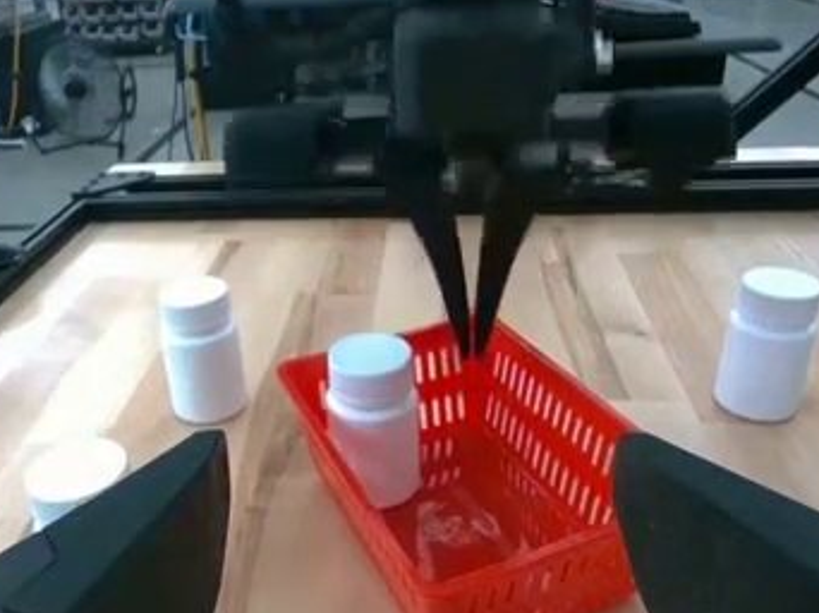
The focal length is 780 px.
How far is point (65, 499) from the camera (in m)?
0.259
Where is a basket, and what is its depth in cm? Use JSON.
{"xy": [472, 575], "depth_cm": 23.8}
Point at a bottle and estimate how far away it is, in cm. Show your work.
Location: (372, 379)
Endpoints: (329, 423), (418, 419)
Size in the image = sqrt((418 - 329)^2 + (423 - 419)^2) = 89 px
Actual size ≈ 3.7 cm
Distance from the camera = focal length * actual size / size in the image = 780 * 3.7 / 89 = 32.4 cm
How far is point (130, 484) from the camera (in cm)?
8.7
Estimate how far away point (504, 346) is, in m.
0.369
